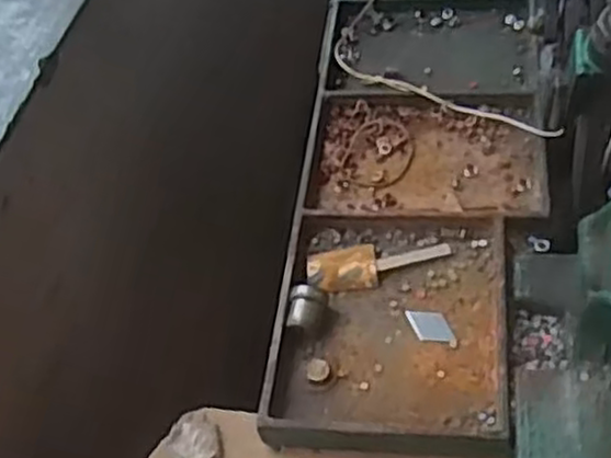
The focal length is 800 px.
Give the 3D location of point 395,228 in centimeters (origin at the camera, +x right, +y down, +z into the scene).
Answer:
(5.5, 0.0, 48.8)

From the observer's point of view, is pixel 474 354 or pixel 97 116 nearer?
pixel 474 354

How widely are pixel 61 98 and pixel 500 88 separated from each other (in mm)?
295

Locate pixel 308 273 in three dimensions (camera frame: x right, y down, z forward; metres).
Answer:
(0.002, 0.026, 0.473)

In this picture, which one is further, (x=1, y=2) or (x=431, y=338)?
(x=1, y=2)

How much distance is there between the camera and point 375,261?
1.560 ft

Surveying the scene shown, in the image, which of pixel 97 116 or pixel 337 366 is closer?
pixel 337 366

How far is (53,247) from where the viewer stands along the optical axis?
54.5cm

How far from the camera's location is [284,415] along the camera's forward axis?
16.92 inches

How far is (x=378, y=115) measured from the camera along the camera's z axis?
1.803 ft

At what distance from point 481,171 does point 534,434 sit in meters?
0.185

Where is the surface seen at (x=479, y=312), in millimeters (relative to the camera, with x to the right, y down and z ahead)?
(98, 47, 450)

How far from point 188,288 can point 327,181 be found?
0.299m

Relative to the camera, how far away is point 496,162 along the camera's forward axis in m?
0.514

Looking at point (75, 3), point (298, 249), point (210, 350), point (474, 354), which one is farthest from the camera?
point (210, 350)

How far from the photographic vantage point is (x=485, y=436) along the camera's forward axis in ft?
1.296

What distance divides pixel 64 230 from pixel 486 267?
287mm

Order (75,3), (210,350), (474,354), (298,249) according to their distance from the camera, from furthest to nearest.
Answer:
(210,350), (75,3), (298,249), (474,354)

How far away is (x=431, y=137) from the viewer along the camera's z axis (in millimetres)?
535

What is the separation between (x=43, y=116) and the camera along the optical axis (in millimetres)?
509

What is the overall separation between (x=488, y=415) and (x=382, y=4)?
33.5 cm

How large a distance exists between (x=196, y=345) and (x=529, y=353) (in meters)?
0.427

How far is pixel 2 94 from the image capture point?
493mm
